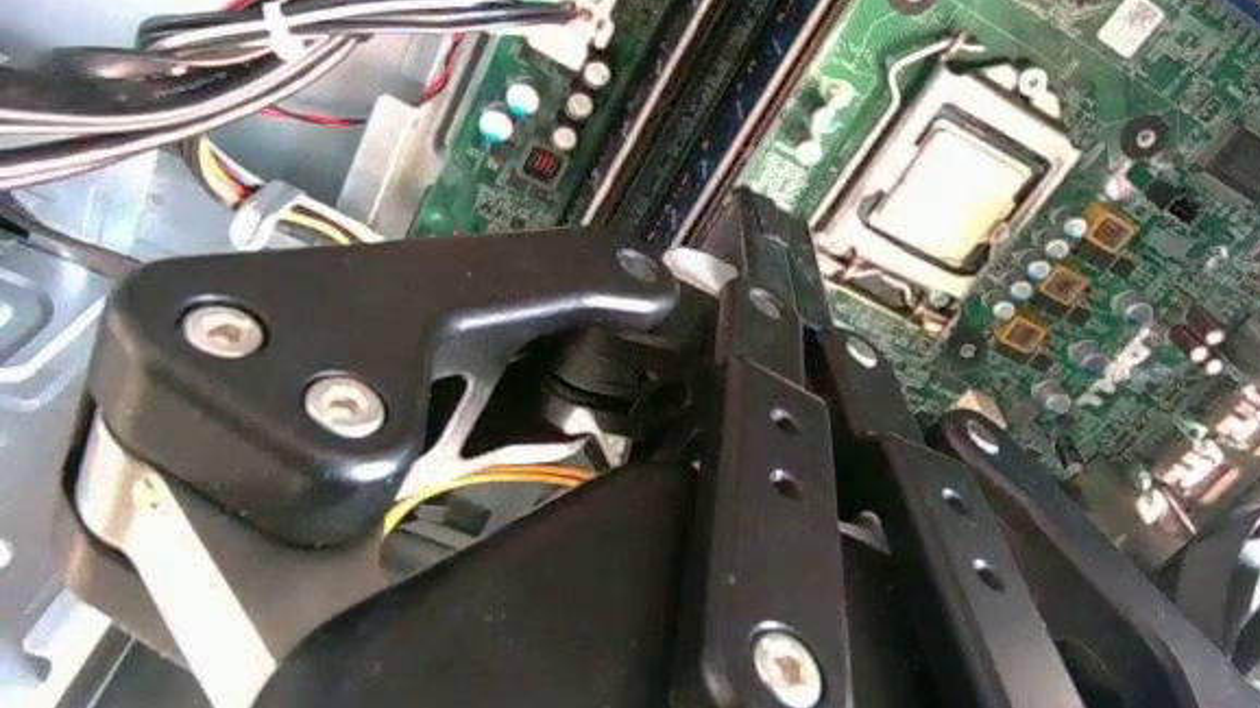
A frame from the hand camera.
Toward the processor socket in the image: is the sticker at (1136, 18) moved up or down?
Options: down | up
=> down
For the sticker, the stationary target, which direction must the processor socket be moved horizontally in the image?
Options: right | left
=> right
